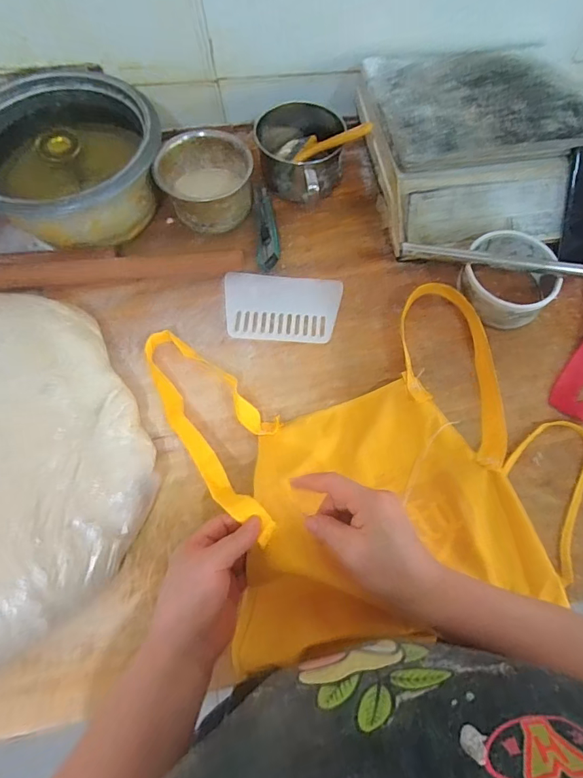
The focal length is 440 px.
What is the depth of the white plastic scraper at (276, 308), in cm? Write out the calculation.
Edges: (223, 300), (339, 309)
Actual span across the view ~ 15.9 cm
Apparent span = sqrt((339 - 223)**2 + (309 - 300)**2) = 116 px
Distance from the camera = focal length * actual span / apparent span = 440 * 15.9 / 116 = 60.3 cm
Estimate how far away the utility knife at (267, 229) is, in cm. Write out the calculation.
Edges: (263, 185), (267, 273)
Actual span across the view ~ 12.6 cm
Apparent span = sqrt((267 - 263)**2 + (273 - 185)**2) = 88 px
Distance from the camera = focal length * actual span / apparent span = 440 * 12.6 / 88 = 63.0 cm
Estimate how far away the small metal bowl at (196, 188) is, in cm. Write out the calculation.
Edges: (202, 129), (202, 234)
Actual span across the view ~ 14.9 cm
Apparent span = 234 - 129 = 105 px
Distance from the camera = focal length * actual span / apparent span = 440 * 14.9 / 105 = 62.4 cm
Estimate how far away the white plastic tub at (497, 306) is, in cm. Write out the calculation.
Edges: (458, 279), (563, 279)
Actual span across the view ~ 14.9 cm
Apparent span = 563 - 458 = 105 px
Distance from the camera = focal length * actual span / apparent span = 440 * 14.9 / 105 = 62.4 cm
